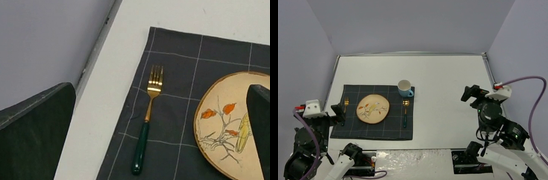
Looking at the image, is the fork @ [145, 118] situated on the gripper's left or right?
Left
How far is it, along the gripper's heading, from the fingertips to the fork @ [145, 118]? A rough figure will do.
~146 mm
